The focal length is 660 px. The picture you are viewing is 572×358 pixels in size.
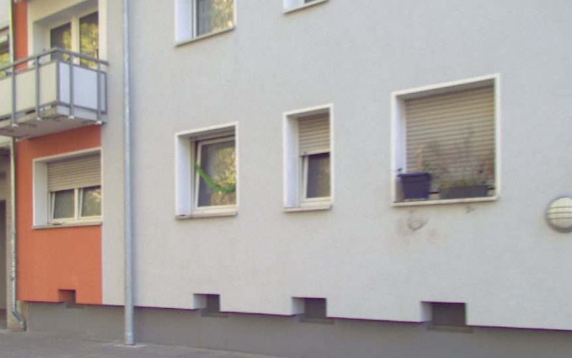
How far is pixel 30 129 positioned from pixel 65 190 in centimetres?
139

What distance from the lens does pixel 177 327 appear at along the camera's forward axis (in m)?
10.6

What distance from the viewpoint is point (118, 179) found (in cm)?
1143

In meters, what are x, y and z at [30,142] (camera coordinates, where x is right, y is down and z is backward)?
(-5.15, -0.74, -13.03)

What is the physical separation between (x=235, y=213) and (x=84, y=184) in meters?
4.09

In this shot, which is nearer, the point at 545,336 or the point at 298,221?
the point at 545,336

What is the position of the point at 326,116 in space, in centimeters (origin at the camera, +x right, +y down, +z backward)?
(54, -82, -950)

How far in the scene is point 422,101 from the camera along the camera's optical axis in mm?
8742

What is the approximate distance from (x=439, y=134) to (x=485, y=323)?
233 centimetres

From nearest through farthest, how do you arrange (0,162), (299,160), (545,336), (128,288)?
(545,336), (299,160), (128,288), (0,162)

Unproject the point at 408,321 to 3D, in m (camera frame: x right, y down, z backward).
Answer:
(1.50, 1.72, -8.31)

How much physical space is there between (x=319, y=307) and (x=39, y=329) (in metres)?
6.56

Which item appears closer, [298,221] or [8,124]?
[298,221]

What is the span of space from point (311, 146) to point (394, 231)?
1.88m

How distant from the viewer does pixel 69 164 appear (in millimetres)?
12763

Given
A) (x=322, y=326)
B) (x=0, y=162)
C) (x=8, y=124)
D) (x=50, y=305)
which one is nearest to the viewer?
(x=322, y=326)

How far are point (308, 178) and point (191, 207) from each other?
2.19 metres

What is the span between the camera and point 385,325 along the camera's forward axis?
859 centimetres

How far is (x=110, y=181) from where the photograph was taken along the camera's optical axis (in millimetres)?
11541

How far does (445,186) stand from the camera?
8.22m

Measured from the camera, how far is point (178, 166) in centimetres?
1067

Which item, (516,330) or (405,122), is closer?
(516,330)

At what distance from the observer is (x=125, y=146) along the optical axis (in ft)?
37.4
